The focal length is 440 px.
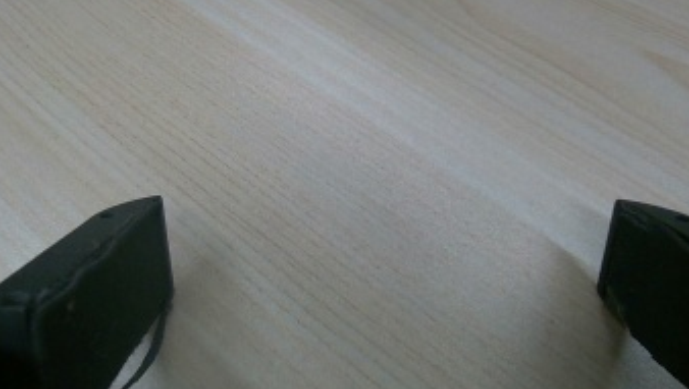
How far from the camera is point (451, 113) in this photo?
119 mm

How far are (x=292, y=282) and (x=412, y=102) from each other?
0.058 meters

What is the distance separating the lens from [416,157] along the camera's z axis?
11.3cm

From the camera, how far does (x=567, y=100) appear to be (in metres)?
0.121

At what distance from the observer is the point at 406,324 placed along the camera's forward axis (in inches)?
3.74

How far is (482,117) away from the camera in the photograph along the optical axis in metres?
0.118

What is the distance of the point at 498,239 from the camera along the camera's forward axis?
10.3 cm

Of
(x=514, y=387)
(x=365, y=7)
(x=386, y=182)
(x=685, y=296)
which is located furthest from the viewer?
(x=365, y=7)

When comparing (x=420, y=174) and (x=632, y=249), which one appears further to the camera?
(x=420, y=174)

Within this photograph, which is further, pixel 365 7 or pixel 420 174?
pixel 365 7

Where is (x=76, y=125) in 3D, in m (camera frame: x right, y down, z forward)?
(-0.071, -0.018, 0.117)

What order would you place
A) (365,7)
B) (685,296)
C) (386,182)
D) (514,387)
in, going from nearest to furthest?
(685,296) → (514,387) → (386,182) → (365,7)

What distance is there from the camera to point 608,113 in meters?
0.119

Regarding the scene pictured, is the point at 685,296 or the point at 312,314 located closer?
the point at 685,296

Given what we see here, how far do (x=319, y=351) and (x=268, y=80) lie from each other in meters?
0.073

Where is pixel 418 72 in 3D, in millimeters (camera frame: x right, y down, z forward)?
(21, -35, 125)

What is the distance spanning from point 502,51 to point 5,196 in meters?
0.137

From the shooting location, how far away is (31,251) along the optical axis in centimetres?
10.1

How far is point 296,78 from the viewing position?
124mm

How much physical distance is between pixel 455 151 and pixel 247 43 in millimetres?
68

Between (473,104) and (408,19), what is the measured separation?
3.6 cm

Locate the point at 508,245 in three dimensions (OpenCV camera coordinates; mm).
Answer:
(38, 12, 103)
